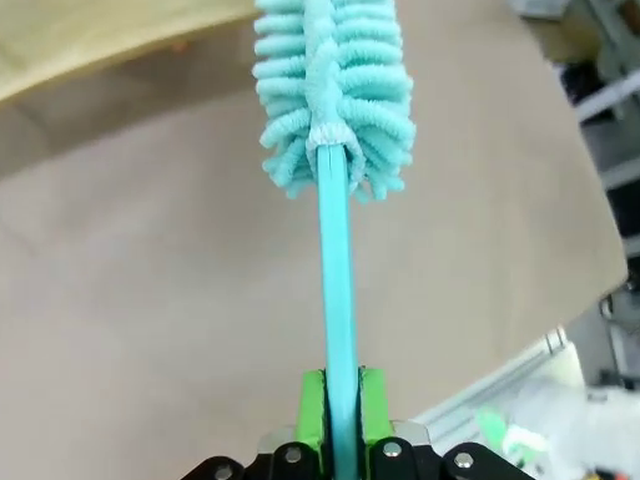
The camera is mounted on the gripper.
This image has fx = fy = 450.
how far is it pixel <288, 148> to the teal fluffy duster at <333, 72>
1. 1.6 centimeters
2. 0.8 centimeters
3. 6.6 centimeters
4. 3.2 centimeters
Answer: 4.
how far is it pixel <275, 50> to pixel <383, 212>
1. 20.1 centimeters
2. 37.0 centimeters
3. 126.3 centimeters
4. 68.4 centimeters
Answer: 2.
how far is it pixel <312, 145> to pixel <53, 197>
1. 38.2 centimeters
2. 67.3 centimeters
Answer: 1.
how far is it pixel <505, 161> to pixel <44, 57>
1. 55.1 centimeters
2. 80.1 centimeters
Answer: 1.
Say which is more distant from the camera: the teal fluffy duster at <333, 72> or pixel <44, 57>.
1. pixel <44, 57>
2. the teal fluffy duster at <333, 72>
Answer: 1.
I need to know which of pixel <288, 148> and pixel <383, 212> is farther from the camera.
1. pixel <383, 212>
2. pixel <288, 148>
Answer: 1.
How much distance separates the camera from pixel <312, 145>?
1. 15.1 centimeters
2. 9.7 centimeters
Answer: 1.
